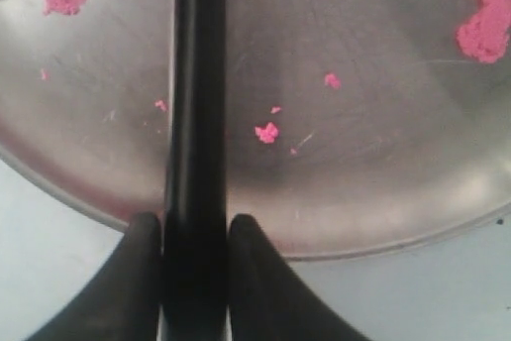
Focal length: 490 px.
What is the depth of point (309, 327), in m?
0.075
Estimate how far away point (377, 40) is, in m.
0.145
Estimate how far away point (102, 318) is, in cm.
7.6
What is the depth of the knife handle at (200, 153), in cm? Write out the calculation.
Actual size ≈ 1.4 cm
Opposite edges: (170, 153), (225, 153)
Apparent size = 225 − 170 = 55 px
Distance = focal length × actual size / apparent size = 490 × 1.4 / 55 = 12.5 cm
